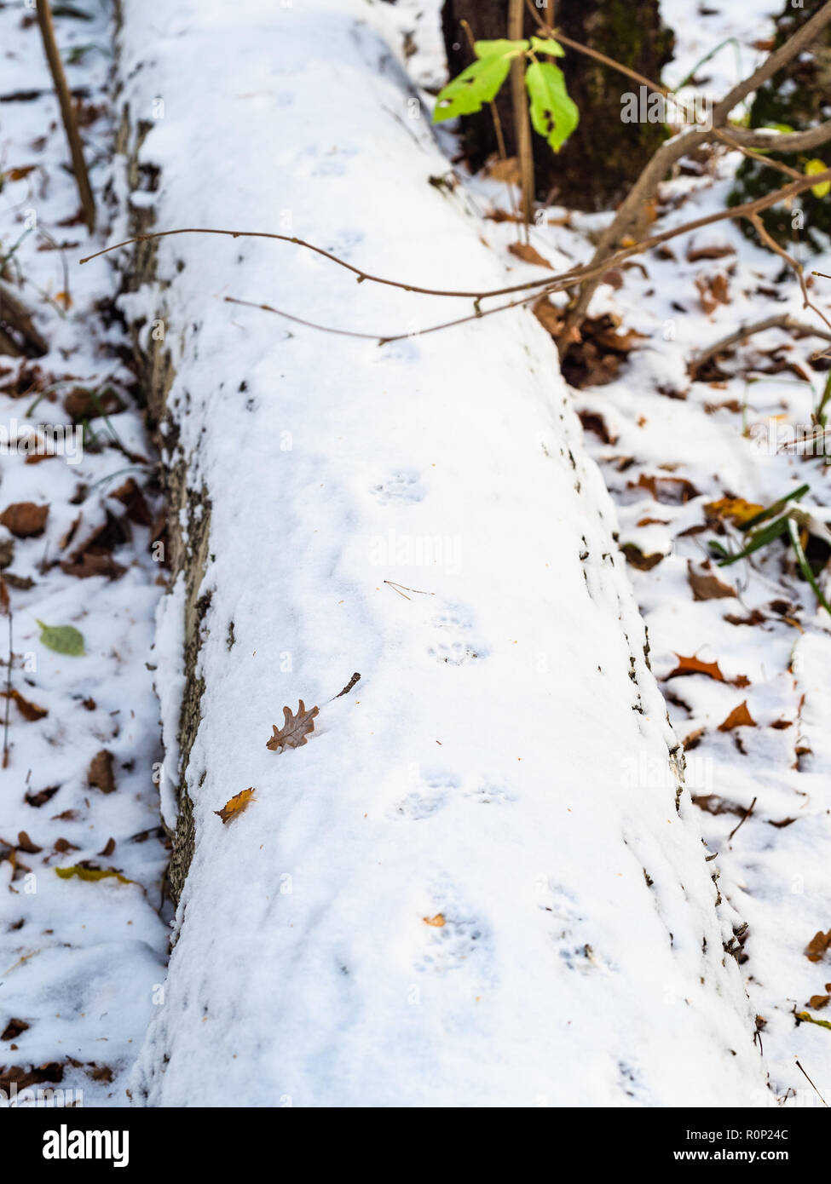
Operator: Let's figure out how wide the animal track in snow seen at (452, 944) is.
Robot: Approx. 5.4 cm.
Operator: How far back from the lens is the yellow leaf on snow seen at (91, 874)?
Robot: Approx. 100.7 cm.
Operator: How long is the yellow leaf on snow seen at (91, 874) at its longest point?
Robot: Approx. 8.2 cm.
